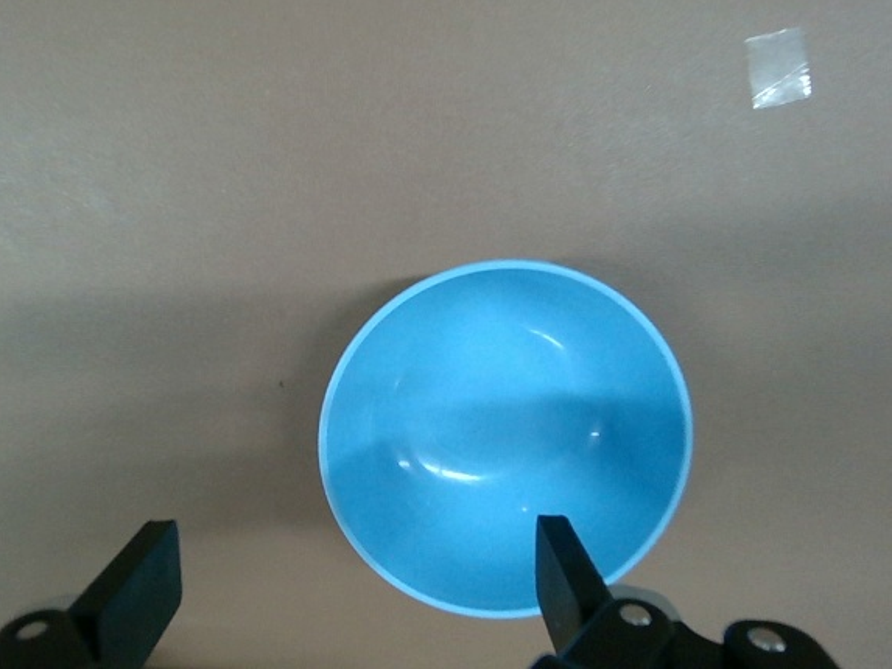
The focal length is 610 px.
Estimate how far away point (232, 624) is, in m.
0.281
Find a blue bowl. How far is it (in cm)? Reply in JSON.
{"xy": [509, 392], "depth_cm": 26.5}
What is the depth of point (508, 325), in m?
0.258
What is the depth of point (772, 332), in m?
0.265
